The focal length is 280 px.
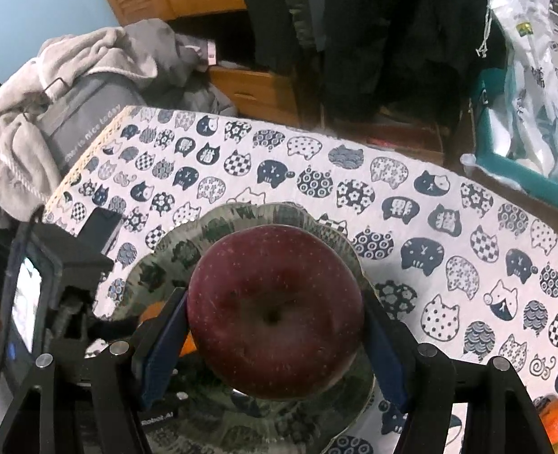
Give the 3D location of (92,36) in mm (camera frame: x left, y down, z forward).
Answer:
(383, -392, 374)

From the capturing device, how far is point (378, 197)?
0.277m

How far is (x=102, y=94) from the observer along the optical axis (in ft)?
1.387

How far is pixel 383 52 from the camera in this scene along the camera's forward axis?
0.398 metres

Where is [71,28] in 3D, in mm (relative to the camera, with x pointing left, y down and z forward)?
(752, -721, 595)

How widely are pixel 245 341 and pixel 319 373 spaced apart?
0.027m

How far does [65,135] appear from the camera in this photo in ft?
1.302

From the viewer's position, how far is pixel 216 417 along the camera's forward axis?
0.203 m

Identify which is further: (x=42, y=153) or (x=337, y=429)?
(x=42, y=153)

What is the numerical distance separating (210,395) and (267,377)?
181mm

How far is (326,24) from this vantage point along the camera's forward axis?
36.2 centimetres

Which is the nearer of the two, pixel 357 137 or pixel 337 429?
pixel 337 429

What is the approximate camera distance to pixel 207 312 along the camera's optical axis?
0.085m

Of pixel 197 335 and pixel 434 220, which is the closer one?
pixel 197 335

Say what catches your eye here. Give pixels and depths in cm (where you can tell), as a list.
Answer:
- dark red apple (276,314): 8.4 cm
- teal basket (555,184)

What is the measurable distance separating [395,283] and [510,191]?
28.6 cm

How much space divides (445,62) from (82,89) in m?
0.670

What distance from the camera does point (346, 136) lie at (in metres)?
0.725
